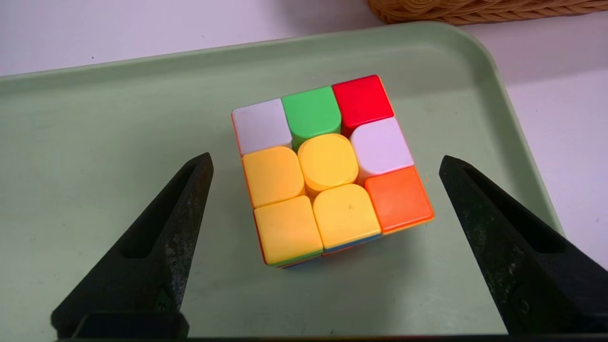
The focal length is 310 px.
What depth would a depth sensor at the camera report for the cube?
101 millimetres.
What gripper opening do I need for the cube?
19 millimetres.
